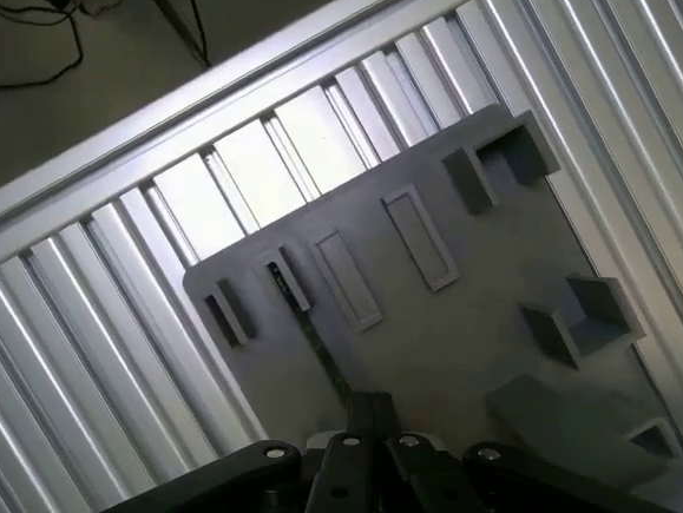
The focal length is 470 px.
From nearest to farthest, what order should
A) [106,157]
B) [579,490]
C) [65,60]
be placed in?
1. [579,490]
2. [106,157]
3. [65,60]

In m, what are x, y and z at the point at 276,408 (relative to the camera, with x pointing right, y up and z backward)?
(-0.037, -0.086, -0.261)

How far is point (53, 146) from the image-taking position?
1.096 meters

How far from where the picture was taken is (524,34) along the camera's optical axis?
0.888 feet

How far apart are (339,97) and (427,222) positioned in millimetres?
89

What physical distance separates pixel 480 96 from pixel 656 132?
0.351 feet

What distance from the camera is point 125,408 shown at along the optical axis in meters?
0.264

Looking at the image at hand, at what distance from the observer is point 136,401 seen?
264mm

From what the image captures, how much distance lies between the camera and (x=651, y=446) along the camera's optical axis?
0.241 metres

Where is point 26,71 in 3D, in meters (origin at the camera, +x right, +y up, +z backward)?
(-0.754, 0.444, -1.094)

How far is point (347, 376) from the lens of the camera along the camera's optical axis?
0.262 m

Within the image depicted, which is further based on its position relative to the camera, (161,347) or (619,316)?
(161,347)

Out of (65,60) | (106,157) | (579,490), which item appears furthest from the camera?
(65,60)

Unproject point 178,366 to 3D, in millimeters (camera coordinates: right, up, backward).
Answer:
(-95, -64, -267)

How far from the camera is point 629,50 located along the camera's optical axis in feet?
0.897

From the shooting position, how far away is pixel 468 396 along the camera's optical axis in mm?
265

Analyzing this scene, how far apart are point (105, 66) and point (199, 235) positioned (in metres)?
1.058

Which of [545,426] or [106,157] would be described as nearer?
[545,426]

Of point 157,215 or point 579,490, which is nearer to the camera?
point 579,490

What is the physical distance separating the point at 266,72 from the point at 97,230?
5.27 inches

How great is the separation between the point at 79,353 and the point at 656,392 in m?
0.342

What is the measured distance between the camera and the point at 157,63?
3.600 ft

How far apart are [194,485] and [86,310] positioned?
0.211m
